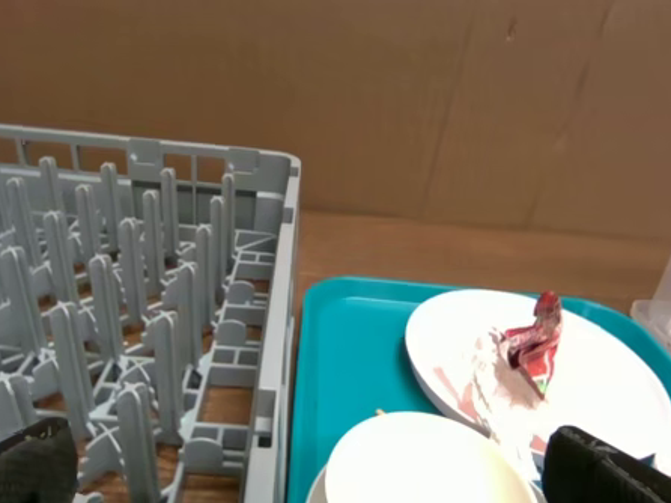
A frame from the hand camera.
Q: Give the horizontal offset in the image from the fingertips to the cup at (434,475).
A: right 4.8 cm
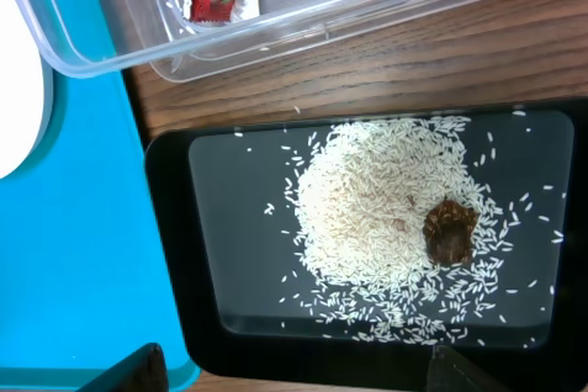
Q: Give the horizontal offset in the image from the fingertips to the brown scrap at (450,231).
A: right 9.5 cm
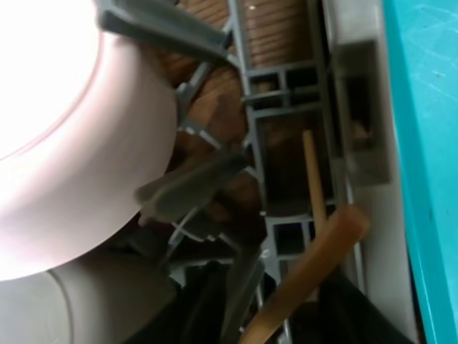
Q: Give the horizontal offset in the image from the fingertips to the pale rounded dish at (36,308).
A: left 8.1 cm
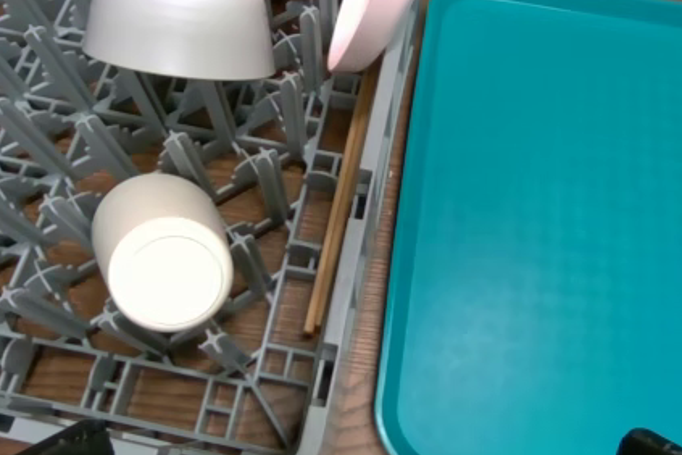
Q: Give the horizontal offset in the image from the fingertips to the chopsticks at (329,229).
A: left 2.4 cm
